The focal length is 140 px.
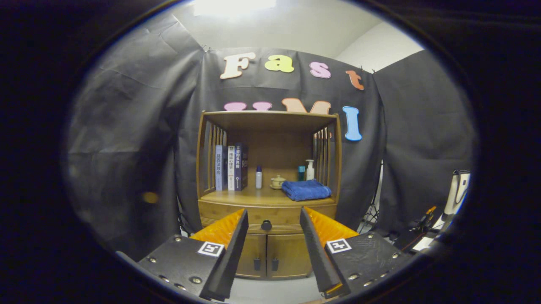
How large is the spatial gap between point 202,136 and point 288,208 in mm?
465

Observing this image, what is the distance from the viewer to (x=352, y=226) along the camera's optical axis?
98.7cm

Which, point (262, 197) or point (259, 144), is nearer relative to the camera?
point (262, 197)

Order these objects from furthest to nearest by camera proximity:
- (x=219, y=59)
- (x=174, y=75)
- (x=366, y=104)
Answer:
(x=366, y=104)
(x=219, y=59)
(x=174, y=75)

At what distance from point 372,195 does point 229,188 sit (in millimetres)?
1220

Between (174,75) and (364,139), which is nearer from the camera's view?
(174,75)

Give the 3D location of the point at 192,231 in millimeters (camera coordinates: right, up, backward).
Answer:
(-563, -583, -700)

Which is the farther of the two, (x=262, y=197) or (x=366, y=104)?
(x=366, y=104)

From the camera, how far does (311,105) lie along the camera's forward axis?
0.923 metres

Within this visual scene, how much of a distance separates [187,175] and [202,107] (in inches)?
20.80

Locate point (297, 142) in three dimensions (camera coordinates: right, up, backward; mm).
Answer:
(150, 107, -865)

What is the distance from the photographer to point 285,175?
851mm

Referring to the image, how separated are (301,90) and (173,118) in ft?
3.086

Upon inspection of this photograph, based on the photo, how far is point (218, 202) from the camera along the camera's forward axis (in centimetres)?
47.5

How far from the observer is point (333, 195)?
19.98 inches

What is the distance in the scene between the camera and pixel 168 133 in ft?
2.144

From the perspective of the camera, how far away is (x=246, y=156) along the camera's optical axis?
0.799 m

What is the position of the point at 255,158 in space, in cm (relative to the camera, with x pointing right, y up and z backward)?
(-11.5, -0.3, -85.3)

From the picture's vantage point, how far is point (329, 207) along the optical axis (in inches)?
19.01

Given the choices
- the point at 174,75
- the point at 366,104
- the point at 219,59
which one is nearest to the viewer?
the point at 174,75

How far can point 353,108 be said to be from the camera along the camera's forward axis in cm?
95.5

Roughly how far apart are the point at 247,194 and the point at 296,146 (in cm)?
45.9

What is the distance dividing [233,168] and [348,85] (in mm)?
1266
